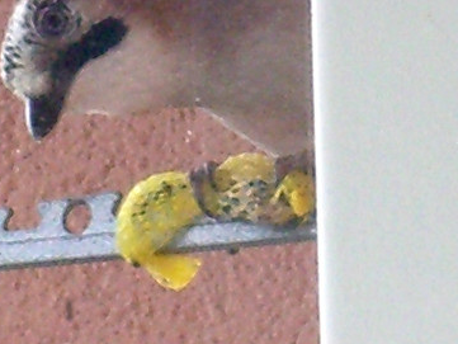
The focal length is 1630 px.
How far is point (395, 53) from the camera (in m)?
0.467
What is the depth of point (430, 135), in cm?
46.4
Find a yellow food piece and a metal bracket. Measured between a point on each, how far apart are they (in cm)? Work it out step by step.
Yellow food piece: pixel (157, 227), depth ≈ 59.7 cm
Metal bracket: pixel (57, 241), depth ≈ 62.5 cm
Offset across the image ≈ 3.9 cm
Depth offset = 62.5 - 59.7 = 2.8 cm
Distance = √(offset across the image² + depth offset²) = √(3.9² + 2.8²) = 4.8 cm
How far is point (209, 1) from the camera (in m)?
0.583
